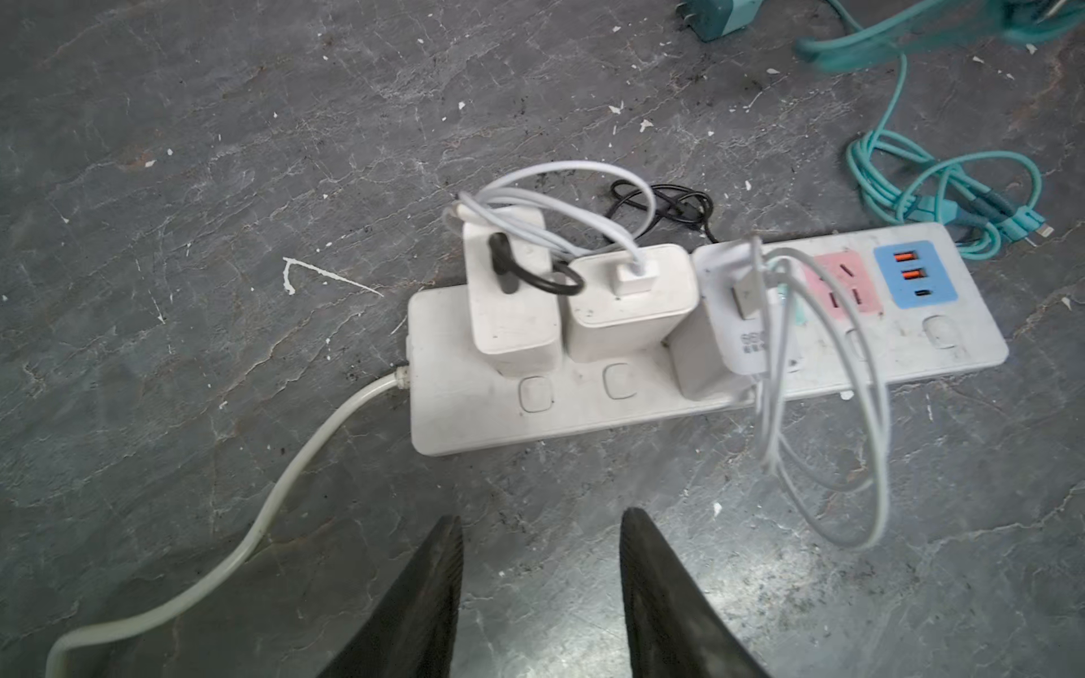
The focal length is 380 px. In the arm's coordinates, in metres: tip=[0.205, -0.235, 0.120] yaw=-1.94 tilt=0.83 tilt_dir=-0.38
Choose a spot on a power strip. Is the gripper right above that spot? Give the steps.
Power strip: at (586, 411)
Going straight down, the gripper lands at: (537, 507)
Offset right in the picture ≈ 0.023 m
Offset up in the picture ≈ 0.041 m
Picture right, in the arm's axes = (cos(yaw), sin(yaw)) = (cos(-1.94), sin(-1.94)) = (-0.361, -0.933)
Picture up, in the arm's axes = (-sin(yaw), cos(yaw)) = (0.933, -0.361)
Move = offset right · picture right + offset up · picture up = 0.023 · (-0.361, -0.933) + 0.041 · (0.933, -0.361) = (0.030, -0.036) m
New position = tip + move = (0.205, -0.235) + (0.030, -0.036) = (0.235, -0.271) m
Distance to move = √(0.030² + (-0.036)²) = 0.047 m
Lined up (within 0.02 m)? 0.047 ≥ 0.02, so no
